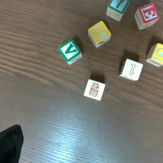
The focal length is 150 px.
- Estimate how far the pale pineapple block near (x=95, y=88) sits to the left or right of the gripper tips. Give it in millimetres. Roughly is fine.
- right by 5mm
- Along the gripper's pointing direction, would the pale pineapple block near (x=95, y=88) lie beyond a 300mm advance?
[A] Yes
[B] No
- B
